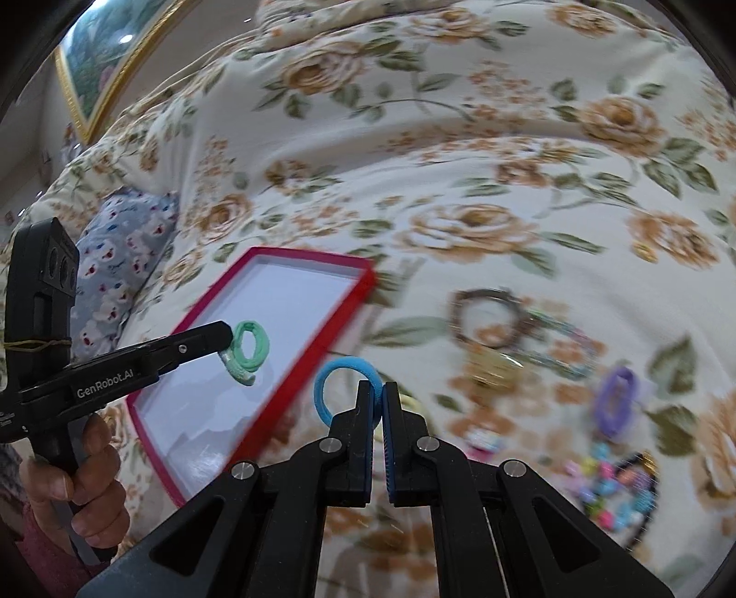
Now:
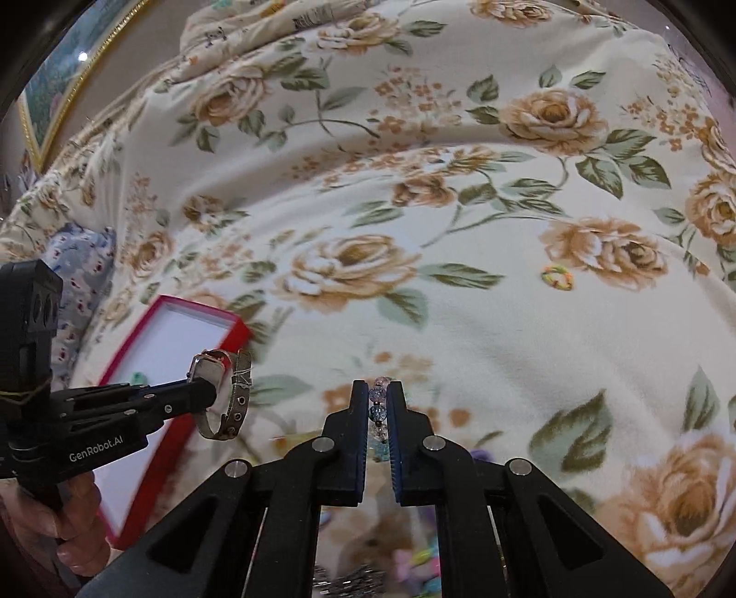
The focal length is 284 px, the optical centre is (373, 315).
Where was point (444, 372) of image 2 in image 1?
[579, 313]
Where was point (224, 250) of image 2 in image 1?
[320, 211]
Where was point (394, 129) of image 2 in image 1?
[488, 116]
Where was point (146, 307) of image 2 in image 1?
[226, 263]
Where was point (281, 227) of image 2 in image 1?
[384, 193]
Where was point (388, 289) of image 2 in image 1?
[518, 247]
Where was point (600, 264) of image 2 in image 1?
[670, 247]
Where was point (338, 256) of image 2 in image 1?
[460, 219]
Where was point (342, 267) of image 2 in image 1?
[468, 227]
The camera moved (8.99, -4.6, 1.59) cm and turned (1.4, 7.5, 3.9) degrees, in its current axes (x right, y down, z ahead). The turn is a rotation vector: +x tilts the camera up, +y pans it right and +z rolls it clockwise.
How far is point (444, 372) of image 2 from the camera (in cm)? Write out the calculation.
Match in image 1: (579, 313)
Lens distortion: too large to triangulate
Depth by eye ≈ 18.6 cm
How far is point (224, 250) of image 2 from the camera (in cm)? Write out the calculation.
Match in image 1: (320, 211)
Lens distortion: too large to triangulate
Depth by eye ≈ 42.0 cm
